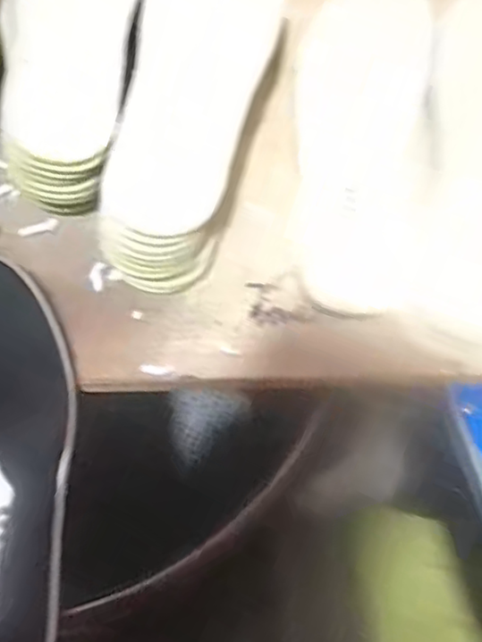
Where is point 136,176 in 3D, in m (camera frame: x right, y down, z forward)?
(-0.062, -0.084, 0.381)

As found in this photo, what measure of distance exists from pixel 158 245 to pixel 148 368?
3.01 inches

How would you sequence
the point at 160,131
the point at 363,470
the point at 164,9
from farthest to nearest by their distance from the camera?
the point at 363,470 > the point at 164,9 > the point at 160,131

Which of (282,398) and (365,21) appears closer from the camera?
(365,21)

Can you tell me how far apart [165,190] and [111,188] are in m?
0.03

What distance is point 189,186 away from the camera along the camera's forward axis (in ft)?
1.24

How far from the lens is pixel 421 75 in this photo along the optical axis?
466 mm

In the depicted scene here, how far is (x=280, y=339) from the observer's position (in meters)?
0.43

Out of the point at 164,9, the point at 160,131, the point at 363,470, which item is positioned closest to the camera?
the point at 160,131

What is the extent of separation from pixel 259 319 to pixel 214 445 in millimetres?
602

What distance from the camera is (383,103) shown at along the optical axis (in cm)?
45.5

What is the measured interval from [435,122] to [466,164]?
0.117ft

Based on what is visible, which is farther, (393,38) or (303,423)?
(303,423)

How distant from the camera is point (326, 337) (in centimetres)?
43.0

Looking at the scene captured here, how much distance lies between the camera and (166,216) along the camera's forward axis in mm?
377

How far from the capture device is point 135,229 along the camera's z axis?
14.92 inches

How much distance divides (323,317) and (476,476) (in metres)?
0.14

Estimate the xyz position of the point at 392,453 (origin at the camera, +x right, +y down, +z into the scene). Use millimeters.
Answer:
(223, 199, 973)

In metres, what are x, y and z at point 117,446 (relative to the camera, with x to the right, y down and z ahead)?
(-0.162, 0.165, 0.825)

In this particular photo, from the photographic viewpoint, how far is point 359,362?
0.43 m

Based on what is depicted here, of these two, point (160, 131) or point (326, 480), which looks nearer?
point (160, 131)

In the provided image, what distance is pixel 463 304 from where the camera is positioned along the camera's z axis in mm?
430

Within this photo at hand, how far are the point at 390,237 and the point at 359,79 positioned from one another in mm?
110
